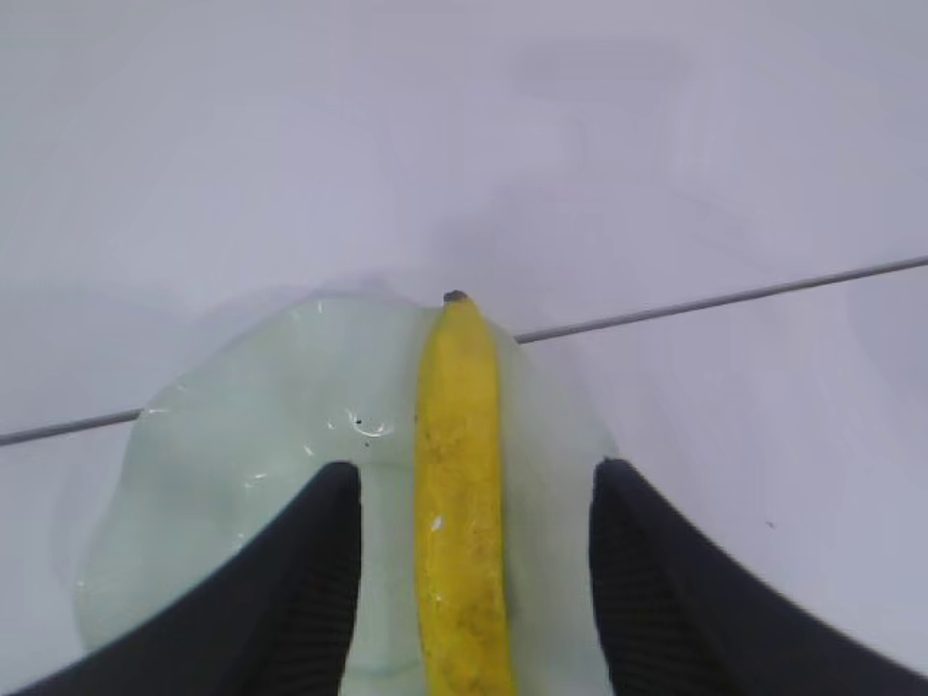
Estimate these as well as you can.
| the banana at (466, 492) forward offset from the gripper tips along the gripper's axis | 15.2 centimetres |
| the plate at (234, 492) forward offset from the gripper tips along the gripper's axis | 16.7 centimetres |
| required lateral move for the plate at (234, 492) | left |
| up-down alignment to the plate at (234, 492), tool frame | 11.1 centimetres down |
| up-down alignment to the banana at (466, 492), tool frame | 10.0 centimetres down |
